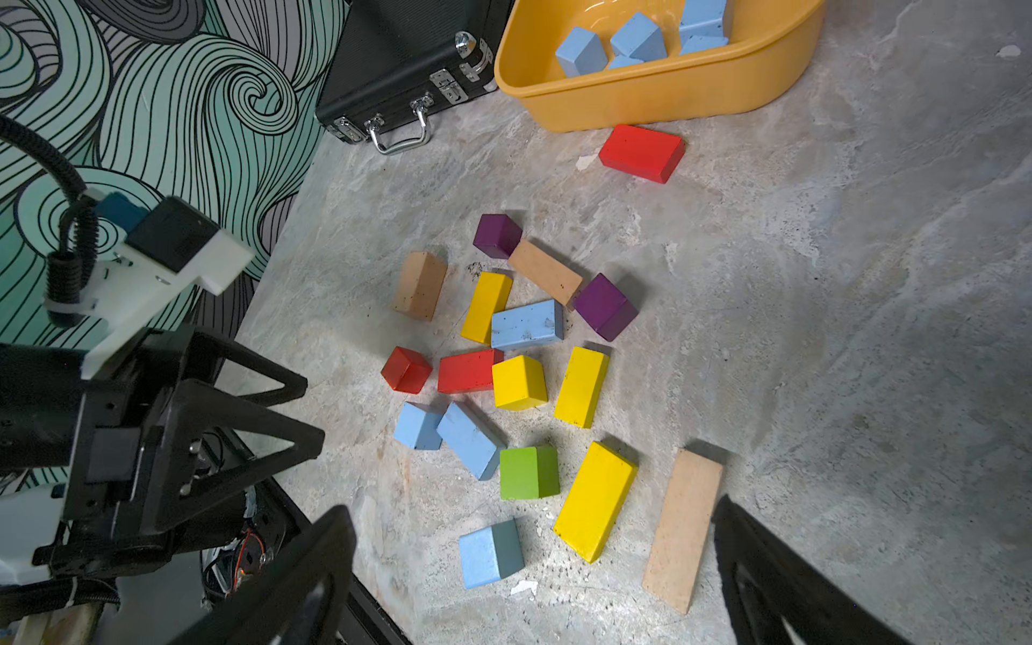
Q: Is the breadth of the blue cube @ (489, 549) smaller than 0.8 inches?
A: No.
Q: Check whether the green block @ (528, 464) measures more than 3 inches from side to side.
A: No.
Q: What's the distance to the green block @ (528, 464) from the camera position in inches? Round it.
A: 10 inches.
